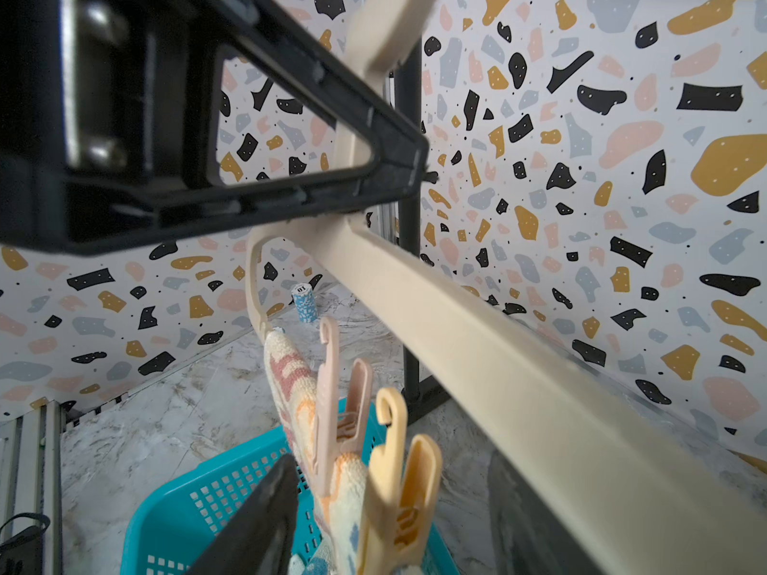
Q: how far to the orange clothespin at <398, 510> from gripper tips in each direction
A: Right by 0.1 cm, then down by 0.7 cm, then back by 0.7 cm.
